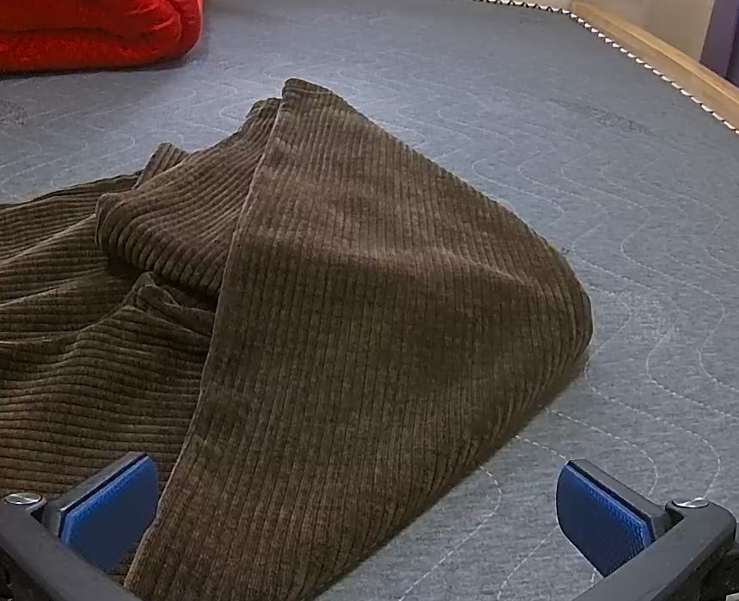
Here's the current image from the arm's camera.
Q1. Check whether the distance from the camera to the surface at (x=187, y=333) is below 800 mm. Reply YES or NO.
A1. YES

Q2. Report the depth value at the surface at (x=98, y=363). Tell me briefly.
A2. About 349 mm from the camera.

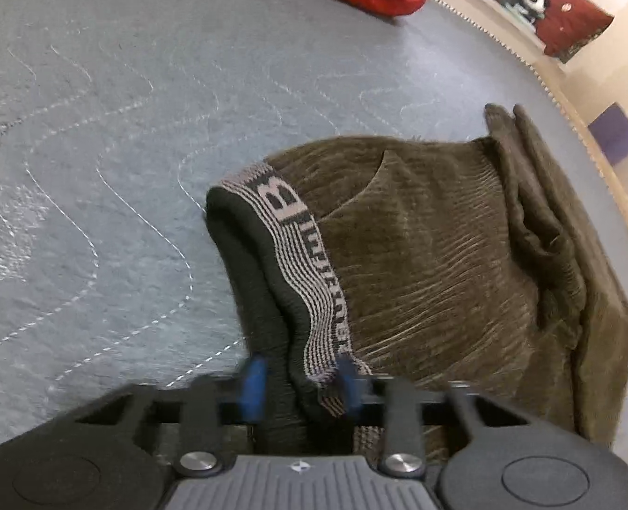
Q3. Check whether the distance from the camera to the surface at (x=98, y=88) is below 83 mm. Reply YES or NO.
A3. NO

Q4. Report the depth value at the surface at (x=101, y=139). Tell me briefly.
A4. About 189 mm from the camera.

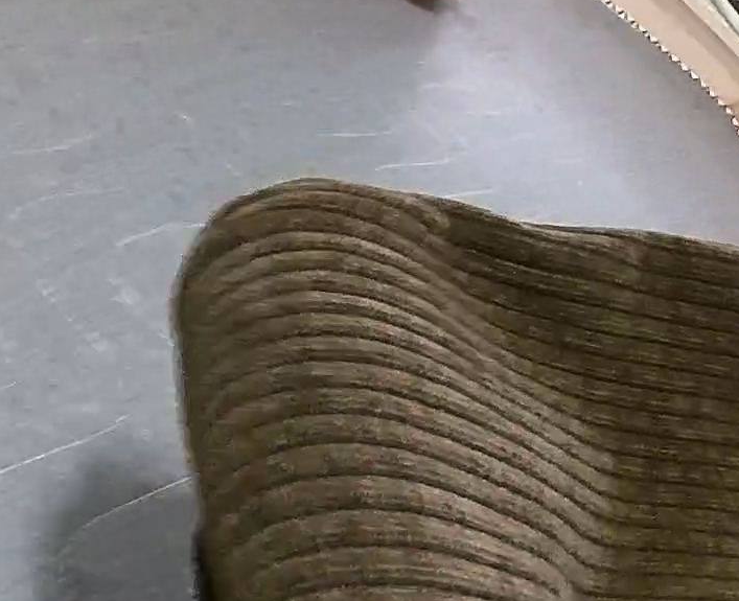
Q5. Check whether the distance from the camera to the surface at (x=65, y=444) is below 400 mm. Reply YES or NO.
A5. YES

Q6. Report the depth value at the surface at (x=114, y=366). Tell me briefly.
A6. About 300 mm from the camera.

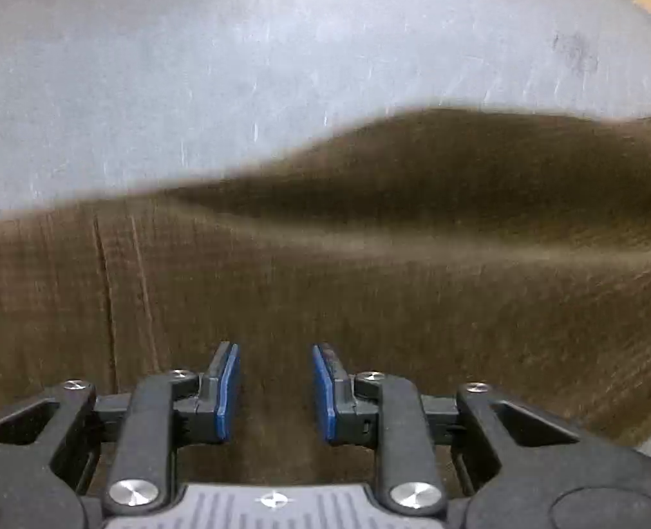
Q7. Check whether the distance from the camera to the surface at (x=87, y=132) is below 400 mm. Reply YES or NO.
A7. YES

Q8. Report the depth value at the surface at (x=633, y=9). Tell me briefly.
A8. About 736 mm from the camera.

